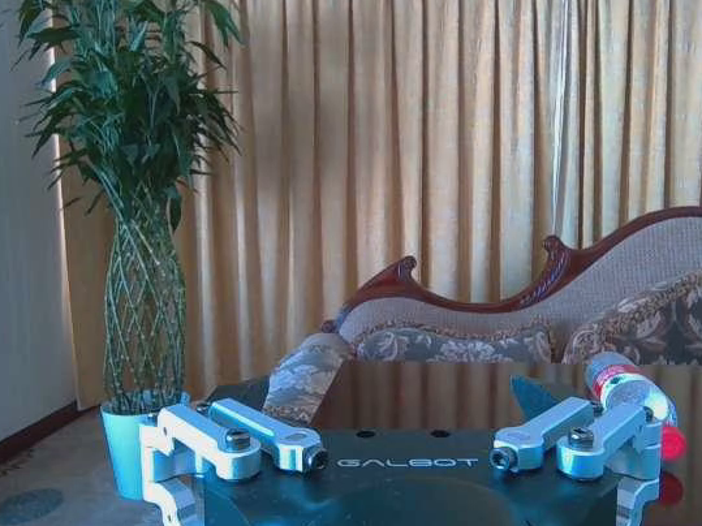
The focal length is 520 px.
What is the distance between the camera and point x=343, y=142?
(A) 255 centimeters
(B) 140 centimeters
(A) 255 centimeters
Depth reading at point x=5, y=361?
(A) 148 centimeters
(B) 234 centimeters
(B) 234 centimeters
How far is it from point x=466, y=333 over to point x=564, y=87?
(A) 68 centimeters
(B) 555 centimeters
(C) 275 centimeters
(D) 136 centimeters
(D) 136 centimeters
